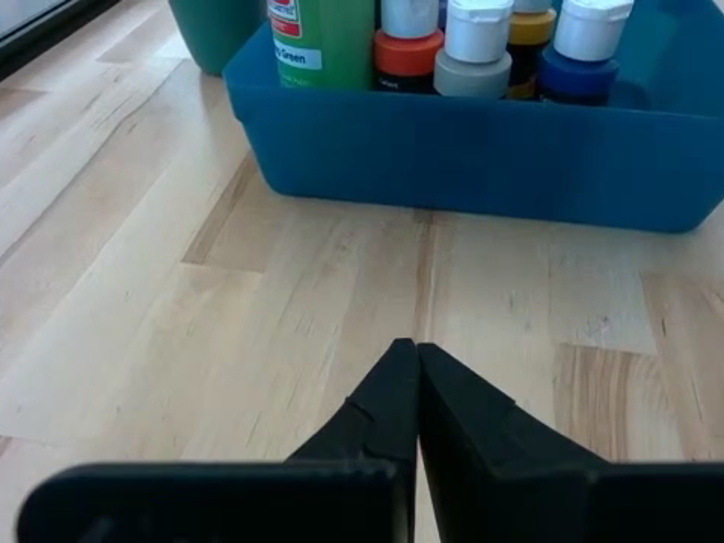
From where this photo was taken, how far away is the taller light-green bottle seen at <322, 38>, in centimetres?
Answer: Roughly 21.3 cm.
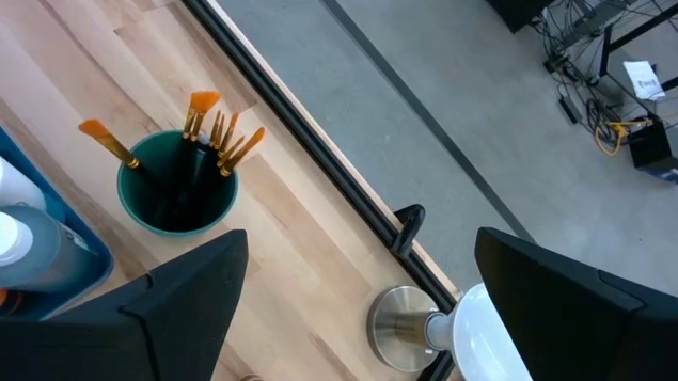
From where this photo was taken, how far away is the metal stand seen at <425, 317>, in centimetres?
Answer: Roughly 38.2 cm.
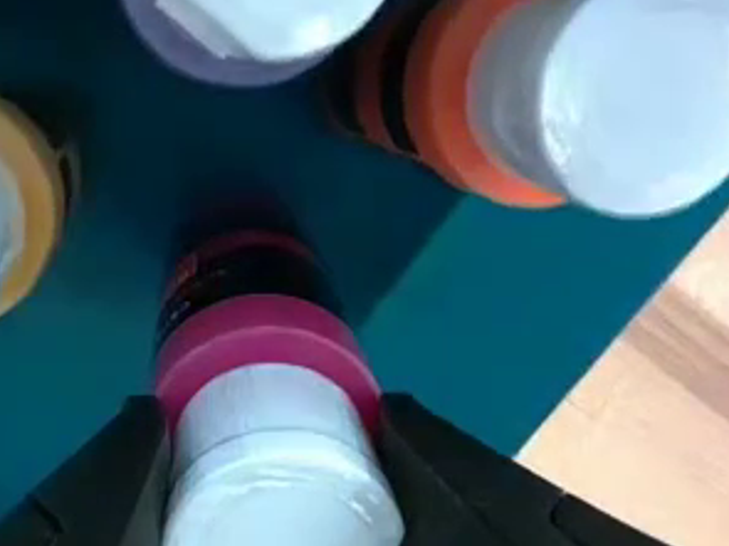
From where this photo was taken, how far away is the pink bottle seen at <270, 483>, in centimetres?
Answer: Roughly 8.5 cm.
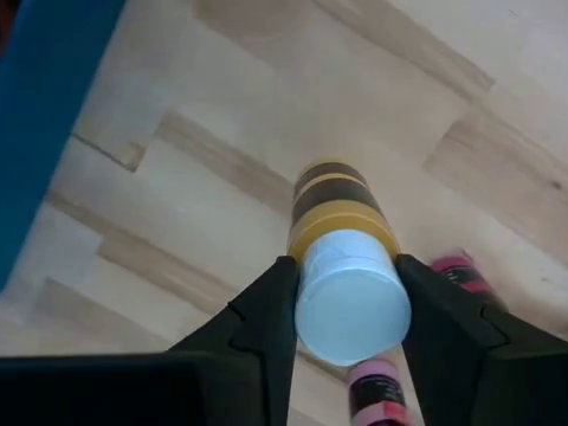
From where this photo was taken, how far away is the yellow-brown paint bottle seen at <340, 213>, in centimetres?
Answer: Roughly 10.6 cm.
